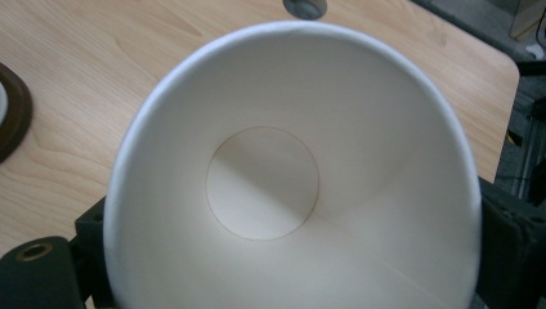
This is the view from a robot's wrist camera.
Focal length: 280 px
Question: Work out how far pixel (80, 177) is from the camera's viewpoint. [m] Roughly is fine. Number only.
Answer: 0.21

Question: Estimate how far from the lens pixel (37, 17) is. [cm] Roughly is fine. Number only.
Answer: 25

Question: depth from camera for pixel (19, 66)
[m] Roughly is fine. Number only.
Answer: 0.23

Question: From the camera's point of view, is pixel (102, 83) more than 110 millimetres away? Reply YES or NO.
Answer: YES.

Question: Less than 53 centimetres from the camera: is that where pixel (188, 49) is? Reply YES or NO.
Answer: YES.

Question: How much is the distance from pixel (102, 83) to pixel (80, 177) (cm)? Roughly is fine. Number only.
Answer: 8

